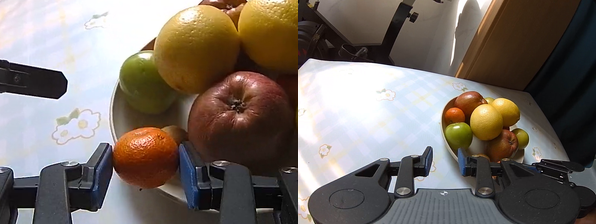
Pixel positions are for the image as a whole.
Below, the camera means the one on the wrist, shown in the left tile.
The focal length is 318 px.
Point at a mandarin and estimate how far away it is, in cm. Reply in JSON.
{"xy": [146, 156], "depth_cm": 13.1}
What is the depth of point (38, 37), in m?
0.401
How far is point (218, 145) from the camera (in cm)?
16.6
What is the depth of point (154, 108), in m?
0.236
